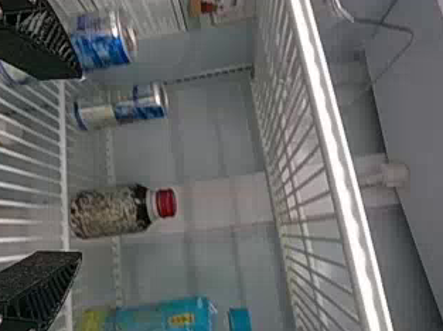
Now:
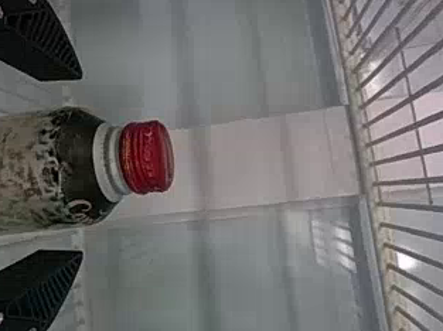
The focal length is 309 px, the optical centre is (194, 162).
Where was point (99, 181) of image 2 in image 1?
[148, 213]
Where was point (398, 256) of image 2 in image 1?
[291, 251]
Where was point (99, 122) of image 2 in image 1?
[147, 189]
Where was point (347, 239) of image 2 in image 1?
[268, 245]
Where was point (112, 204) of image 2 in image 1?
[150, 223]
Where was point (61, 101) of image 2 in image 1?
[106, 167]
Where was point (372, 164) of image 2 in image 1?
[278, 203]
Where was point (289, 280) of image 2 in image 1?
[238, 270]
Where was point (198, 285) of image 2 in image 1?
[186, 275]
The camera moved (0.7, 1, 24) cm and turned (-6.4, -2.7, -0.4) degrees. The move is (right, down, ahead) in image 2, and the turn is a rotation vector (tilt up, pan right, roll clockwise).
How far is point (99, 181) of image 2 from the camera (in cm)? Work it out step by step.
In image 1: (148, 213)
Lens distortion: small
Corrected for the turn = (148, 213) rotated by (6.4, 2.7, 0.4) degrees = (163, 178)
Disparity in x = 163 - 99 = 64 px
Pixels from centre = 163 - 194 = -31 px
Depth = (focal length · move right - pixels from centre · move ahead) / disparity = (309 · 0.7 - (-31) · 24) / 64 = (216.3 - (-744)) / 64 = 960.3 / 64 = 15.0 cm
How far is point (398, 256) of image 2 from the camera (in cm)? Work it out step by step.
In image 1: (291, 251)
Lens distortion: small
Corrected for the turn = (291, 251) rotated by (6.4, 2.7, 0.4) degrees = (304, 216)
Disparity in x = 304 - 398 = -94 px
Pixels from centre = 304 - 194 = 110 px
Depth = (focal length · move right - pixels from centre · move ahead) / disparity = (309 · 0.7 - 110 · 24) / (-94) = (216.3 - 2640) / (-94) = -2423.7 / (-94) = 25.8 cm
